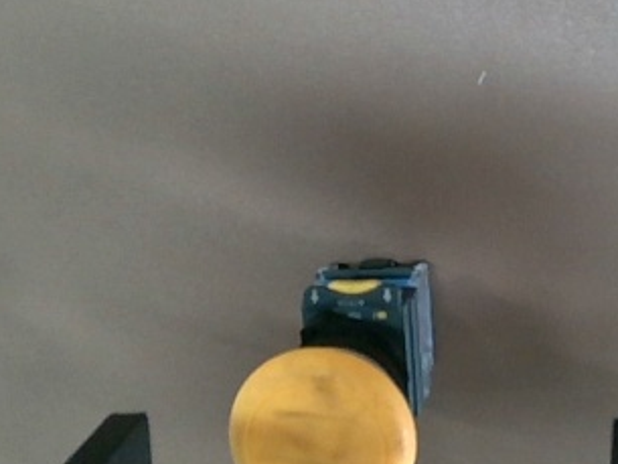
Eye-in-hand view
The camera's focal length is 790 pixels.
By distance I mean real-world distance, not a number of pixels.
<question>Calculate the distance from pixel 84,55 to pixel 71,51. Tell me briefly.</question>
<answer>Looks like 4 mm.</answer>
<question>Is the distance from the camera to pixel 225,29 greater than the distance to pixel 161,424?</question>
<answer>Nope.</answer>
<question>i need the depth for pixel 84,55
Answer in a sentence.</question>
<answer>That's 238 mm.</answer>
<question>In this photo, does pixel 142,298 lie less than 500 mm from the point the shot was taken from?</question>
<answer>Yep.</answer>
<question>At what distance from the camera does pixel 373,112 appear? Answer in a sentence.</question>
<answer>Its depth is about 221 mm.</answer>
